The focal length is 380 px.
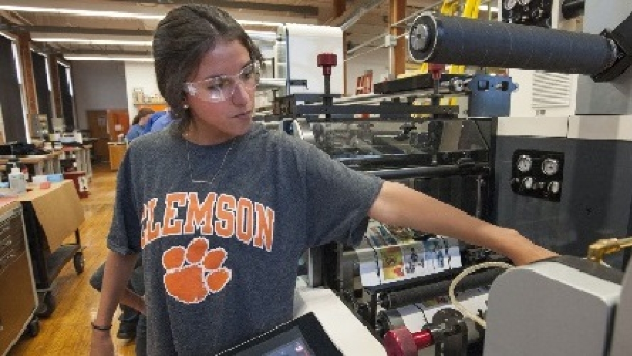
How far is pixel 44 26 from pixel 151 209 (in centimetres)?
828

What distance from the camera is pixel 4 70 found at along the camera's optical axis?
734 cm

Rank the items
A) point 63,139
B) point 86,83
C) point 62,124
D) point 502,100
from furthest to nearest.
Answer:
point 86,83
point 62,124
point 63,139
point 502,100

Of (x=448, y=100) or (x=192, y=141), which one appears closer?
(x=192, y=141)

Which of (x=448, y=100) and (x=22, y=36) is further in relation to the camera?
(x=22, y=36)

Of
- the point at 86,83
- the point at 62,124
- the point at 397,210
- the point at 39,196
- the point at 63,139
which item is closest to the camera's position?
the point at 397,210

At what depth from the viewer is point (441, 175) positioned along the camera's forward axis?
1124mm

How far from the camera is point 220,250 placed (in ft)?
2.58

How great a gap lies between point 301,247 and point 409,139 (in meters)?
0.56

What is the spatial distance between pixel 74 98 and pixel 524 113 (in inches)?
526

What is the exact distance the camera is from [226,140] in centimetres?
85

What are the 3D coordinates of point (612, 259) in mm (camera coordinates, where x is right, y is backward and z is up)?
(585, -741, -161)

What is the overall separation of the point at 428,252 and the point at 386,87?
2.17ft

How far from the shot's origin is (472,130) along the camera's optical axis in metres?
1.13

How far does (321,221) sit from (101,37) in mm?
8666

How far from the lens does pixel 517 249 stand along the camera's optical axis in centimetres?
60

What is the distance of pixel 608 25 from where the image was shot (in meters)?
0.69

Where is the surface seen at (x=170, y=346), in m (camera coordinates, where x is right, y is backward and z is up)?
(-0.32, -0.84, -0.38)

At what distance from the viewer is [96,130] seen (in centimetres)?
1193

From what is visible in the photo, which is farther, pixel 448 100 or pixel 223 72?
pixel 448 100

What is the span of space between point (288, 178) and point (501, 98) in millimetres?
780

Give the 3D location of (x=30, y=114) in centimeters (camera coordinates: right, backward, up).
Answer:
(-610, -802, 135)

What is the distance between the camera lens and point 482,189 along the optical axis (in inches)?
45.4
